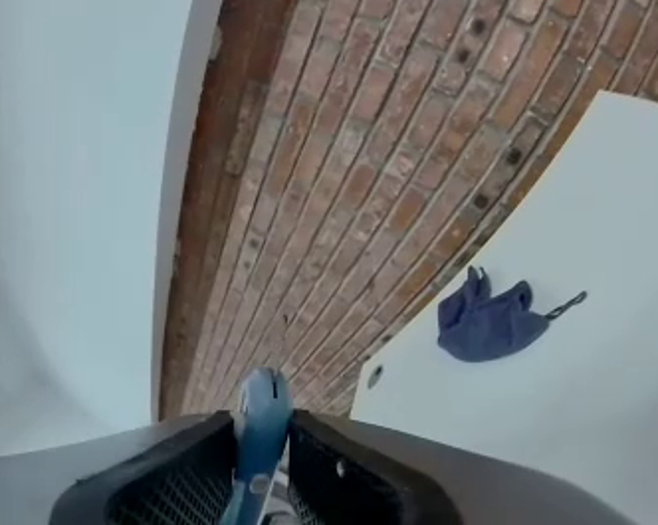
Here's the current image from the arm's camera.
- Is the point at (60, 191) nearer to the camera than the point at (207, 335), or the other way round?
- the point at (60, 191)
- Depth of the point at (498, 403) from the viewer? Use mm. A rough figure will do. Spell it out.
- three hundred twenty-six millimetres
- What's the camera's distance to the point at (123, 371)? Use mm. A rough figure will do. Spell it out.
- one thousand two hundred forty-one millimetres
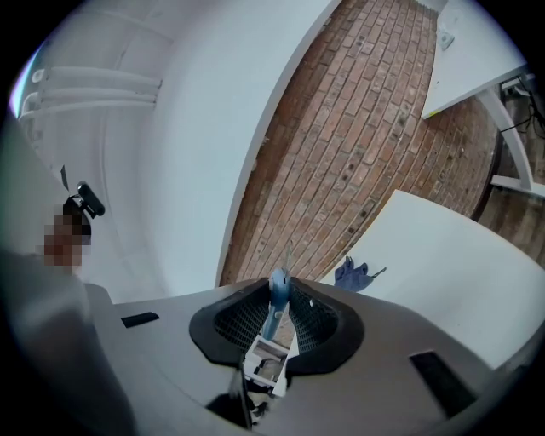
- Is the point at (387, 260) nearer to the camera than the point at (200, 297), or the other way round?
- the point at (200, 297)
- Depth of the point at (254, 102) from the viewer? Use mm. A rough figure will do. Spell it out.
- four hundred sixty-one millimetres
- What's the camera's distance to the point at (387, 289)? Use mm. A rough figure will do. Spell it out.
- two hundred forty-three millimetres
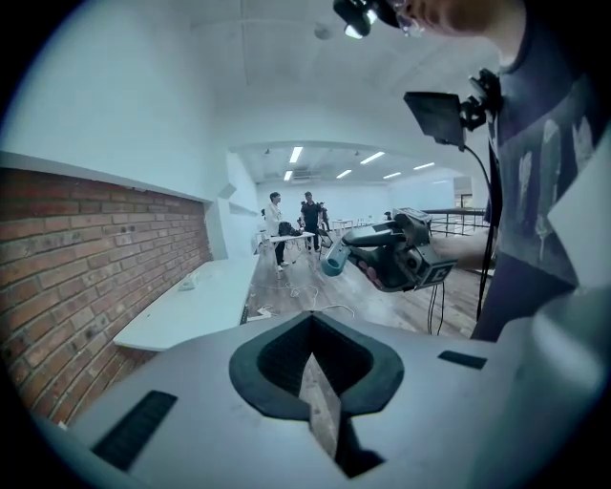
- Is the point at (361, 135) nearer to the camera than the point at (405, 220), or the other way round?
- the point at (405, 220)
- Depth of the point at (366, 124) from the viewer? Use mm. A rough figure will do. Spell it out.
- one thousand seven hundred seventy-eight millimetres
- What's the camera's distance to the point at (367, 255)? Use mm. A rough figure will do. Spell it out.
- two hundred forty-two millimetres
